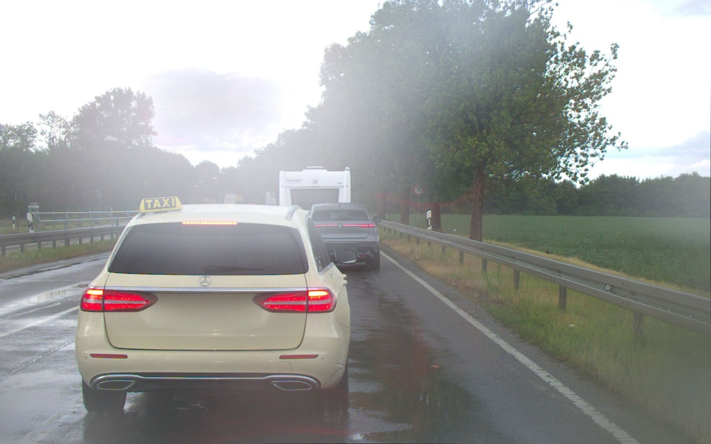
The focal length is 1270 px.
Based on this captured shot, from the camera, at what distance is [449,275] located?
25.1 meters

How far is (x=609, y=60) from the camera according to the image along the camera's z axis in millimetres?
49803

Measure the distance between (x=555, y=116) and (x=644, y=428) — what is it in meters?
39.1

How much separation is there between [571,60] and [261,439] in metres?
46.2

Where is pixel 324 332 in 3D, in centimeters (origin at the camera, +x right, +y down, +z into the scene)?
(-18, 71, 789)

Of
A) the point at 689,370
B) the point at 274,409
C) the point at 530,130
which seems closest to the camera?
the point at 274,409

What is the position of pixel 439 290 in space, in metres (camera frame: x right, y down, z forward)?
(1.48, 1.24, 21.76)

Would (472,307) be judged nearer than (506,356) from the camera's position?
No

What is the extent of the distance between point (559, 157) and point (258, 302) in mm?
39661

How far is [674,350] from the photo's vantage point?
1260cm

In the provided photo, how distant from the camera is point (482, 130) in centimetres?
5307

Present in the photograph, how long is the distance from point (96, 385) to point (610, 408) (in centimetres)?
381

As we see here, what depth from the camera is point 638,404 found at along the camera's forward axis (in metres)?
9.53

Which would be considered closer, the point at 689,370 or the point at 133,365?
the point at 133,365

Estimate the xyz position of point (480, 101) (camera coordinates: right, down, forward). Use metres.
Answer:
(5.07, -4.61, 50.66)

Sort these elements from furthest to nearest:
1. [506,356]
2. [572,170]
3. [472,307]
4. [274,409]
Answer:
1. [572,170]
2. [472,307]
3. [506,356]
4. [274,409]

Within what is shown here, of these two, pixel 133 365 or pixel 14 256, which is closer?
pixel 133 365

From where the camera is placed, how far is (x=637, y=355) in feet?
39.0

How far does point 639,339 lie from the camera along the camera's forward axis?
42.7 ft

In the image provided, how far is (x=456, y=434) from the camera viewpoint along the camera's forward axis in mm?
8289

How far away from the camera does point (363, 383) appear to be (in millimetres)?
7780

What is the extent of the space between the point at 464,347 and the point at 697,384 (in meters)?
4.04

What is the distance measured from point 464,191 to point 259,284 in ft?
190
